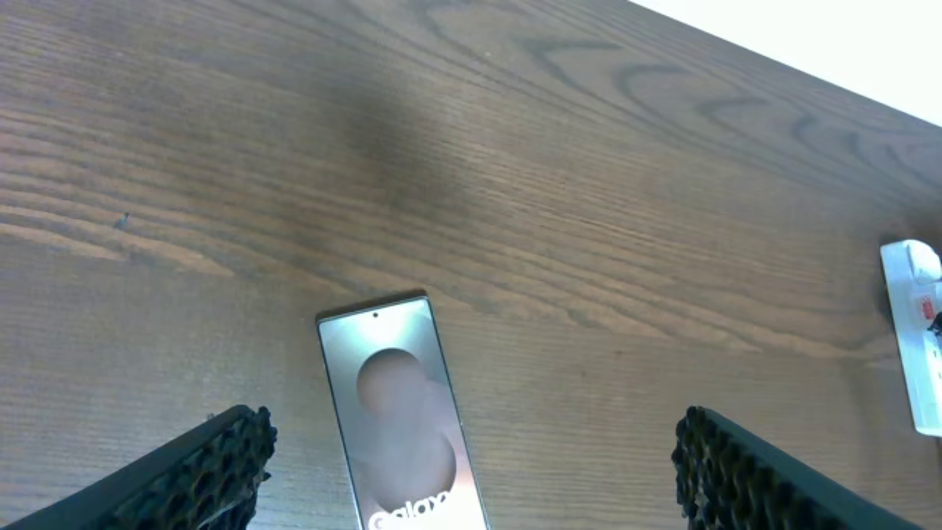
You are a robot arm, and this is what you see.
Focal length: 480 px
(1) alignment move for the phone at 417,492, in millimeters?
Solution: left by 36 mm and down by 188 mm
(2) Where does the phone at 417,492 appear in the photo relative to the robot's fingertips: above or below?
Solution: below
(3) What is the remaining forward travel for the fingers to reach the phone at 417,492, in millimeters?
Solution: approx. 136 mm
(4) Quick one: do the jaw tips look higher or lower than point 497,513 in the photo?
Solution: higher
